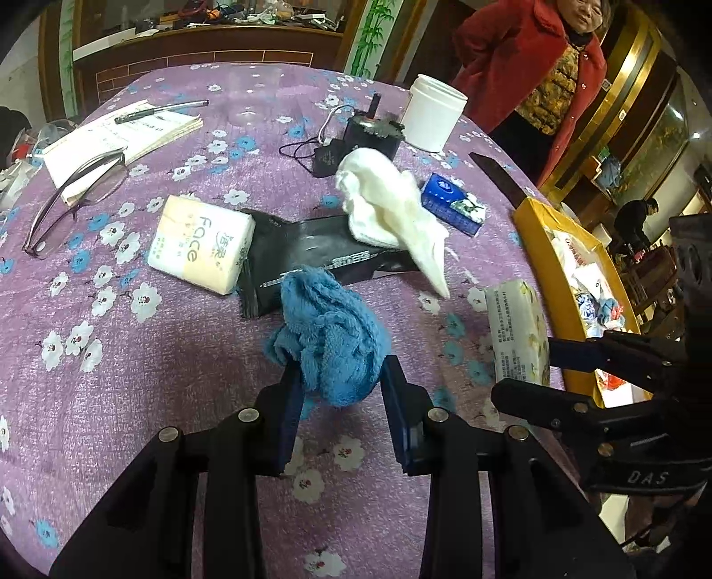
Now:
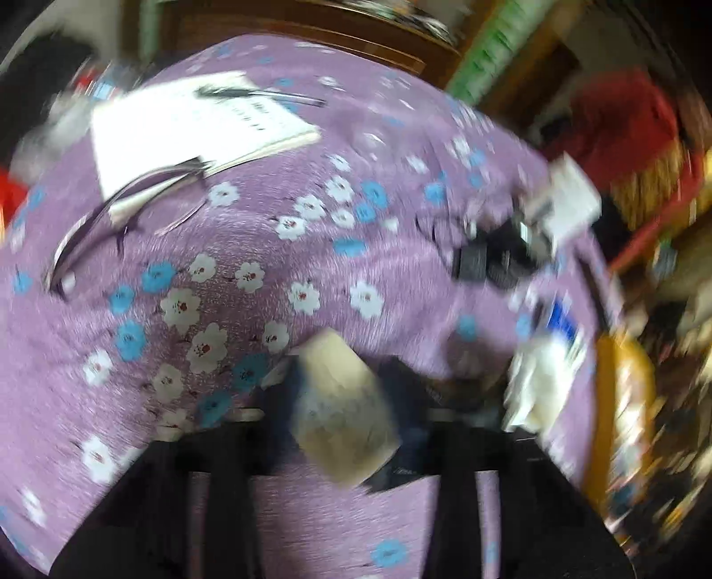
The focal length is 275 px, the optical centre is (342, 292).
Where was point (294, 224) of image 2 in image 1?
[183, 170]
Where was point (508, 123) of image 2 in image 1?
hidden
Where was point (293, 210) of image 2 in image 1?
[184, 165]
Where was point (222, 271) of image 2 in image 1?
[138, 207]
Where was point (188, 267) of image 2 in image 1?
[117, 211]
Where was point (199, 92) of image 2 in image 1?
[117, 120]
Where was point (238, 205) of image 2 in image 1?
[147, 173]
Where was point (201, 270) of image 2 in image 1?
[125, 210]
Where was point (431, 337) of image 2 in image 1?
[291, 208]
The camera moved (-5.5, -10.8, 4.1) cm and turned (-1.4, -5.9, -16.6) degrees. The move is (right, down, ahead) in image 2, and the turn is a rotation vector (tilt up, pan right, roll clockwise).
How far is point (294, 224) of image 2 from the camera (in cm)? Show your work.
In image 1: (183, 170)
Lens distortion: too large to triangulate
Depth ≈ 17.8 cm
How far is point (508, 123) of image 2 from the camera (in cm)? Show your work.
In image 1: hidden, so can't triangulate
Depth ≈ 332.3 cm
